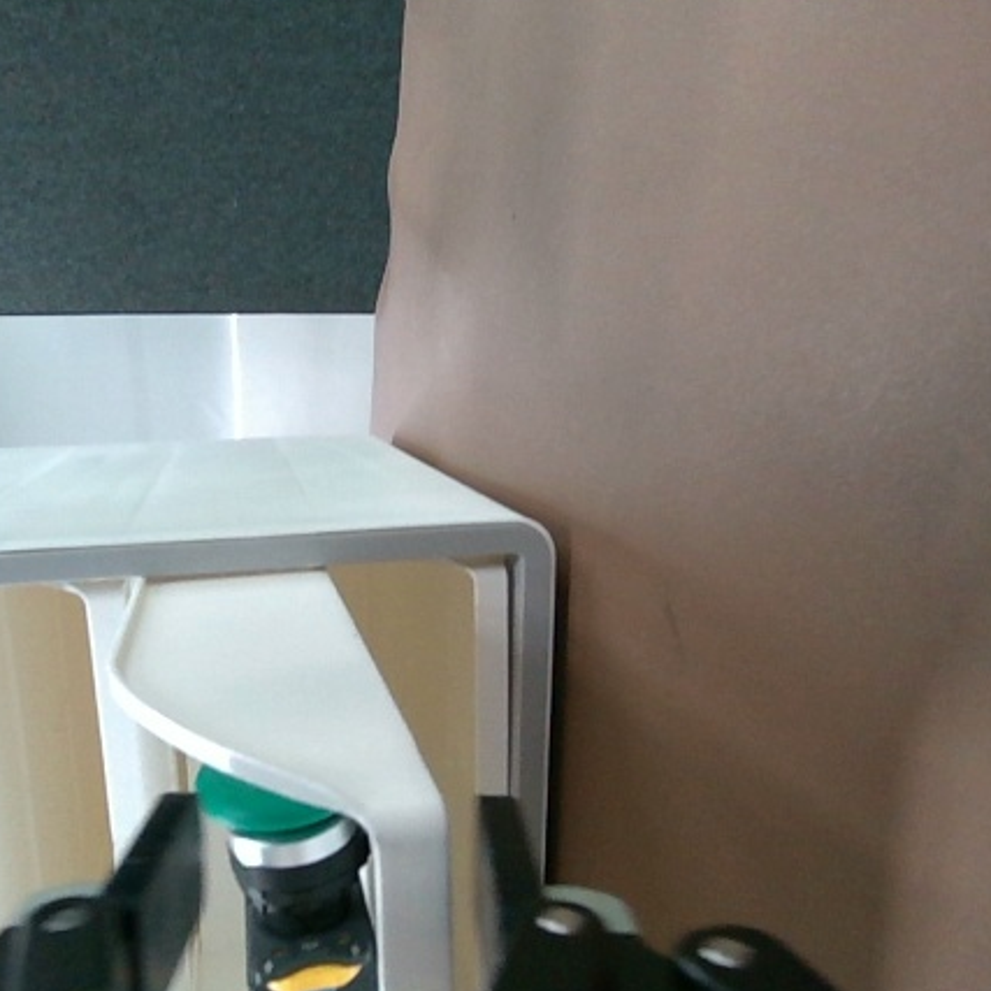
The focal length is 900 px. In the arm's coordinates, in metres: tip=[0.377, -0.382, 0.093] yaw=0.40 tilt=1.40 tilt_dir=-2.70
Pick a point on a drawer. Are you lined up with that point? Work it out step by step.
Drawer: at (340, 757)
Going straight down, the gripper lands at: (820, 818)
Error right in the picture ≈ -0.002 m
Error up in the picture ≈ 0.020 m
Picture right, in the arm's axes = (cos(yaw), sin(yaw)) = (cos(0.40), sin(0.40)) = (0.921, 0.389)
Picture up, in the arm's axes = (-sin(yaw), cos(yaw)) = (-0.389, 0.921)
Move = error right * picture right + error up * picture up = -0.002 * (0.921, 0.389) + 0.020 * (-0.389, 0.921) = (-0.010, 0.018) m
Target = tip + move = (0.377, -0.382) + (-0.010, 0.018) = (0.367, -0.364) m
Distance to move = sqrt((-0.010)^2 + 0.018^2) = 0.021 m
Lined up (within 0.02 m)? 0.021 >= 0.02, so no
